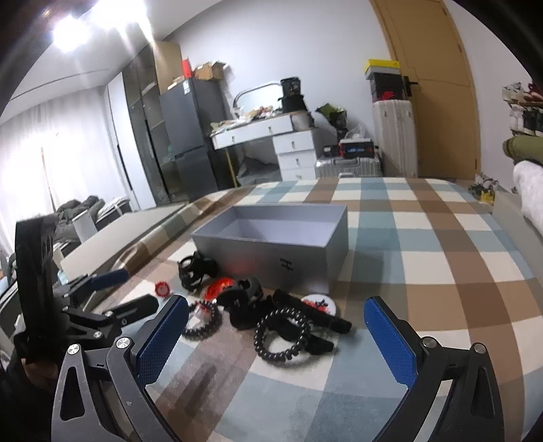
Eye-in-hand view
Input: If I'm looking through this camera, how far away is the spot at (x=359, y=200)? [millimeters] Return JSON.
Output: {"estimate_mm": 415}
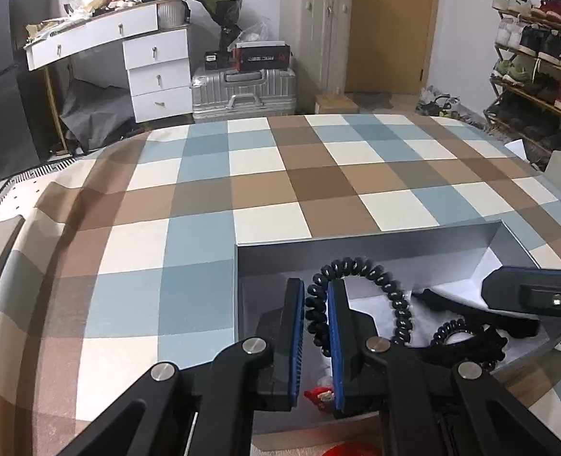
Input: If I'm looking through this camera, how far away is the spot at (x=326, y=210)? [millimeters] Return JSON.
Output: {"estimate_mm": 282}
